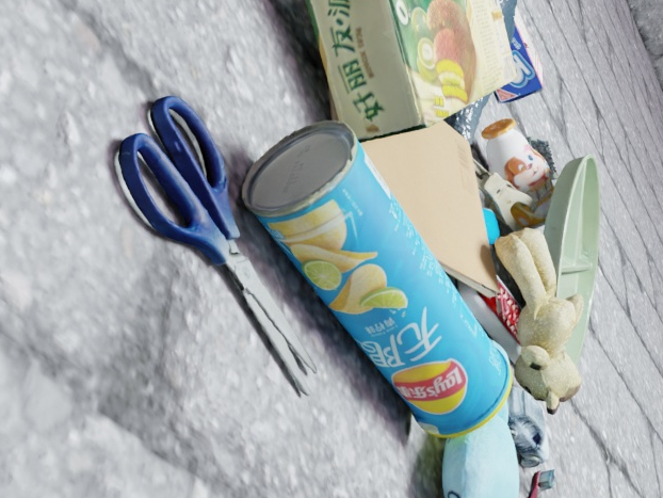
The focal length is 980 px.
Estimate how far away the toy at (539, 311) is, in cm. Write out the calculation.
Opposite edges: (525, 228), (553, 413)
Real span across the view ≈ 15.6 cm
Span in the image = √((553 - 525)² + (413 - 228)²) = 187 px
Depth = focal length · real span / span in the image = 980 · 15.6 / 187 = 81.8 cm
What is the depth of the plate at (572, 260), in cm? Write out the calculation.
Opposite edges: (588, 155), (576, 364)
Real span across the view ≈ 20.8 cm
Span in the image = √((588 - 576)² + (364 - 155)²) = 209 px
Depth = focal length · real span / span in the image = 980 · 20.8 / 209 = 97.5 cm
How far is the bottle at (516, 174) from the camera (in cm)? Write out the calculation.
Opposite edges: (501, 118), (539, 225)
Real span across the view ≈ 11.2 cm
Span in the image = √((539 - 501)² + (225 - 118)²) = 114 px
Depth = focal length · real span / span in the image = 980 · 11.2 / 114 = 96.3 cm
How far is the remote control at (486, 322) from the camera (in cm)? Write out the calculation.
Opposite edges: (459, 283), (518, 357)
Real span across the view ≈ 8.2 cm
Span in the image = √((518 - 459)² + (357 - 283)²) = 95 px
Depth = focal length · real span / span in the image = 980 · 8.2 / 95 = 84.6 cm
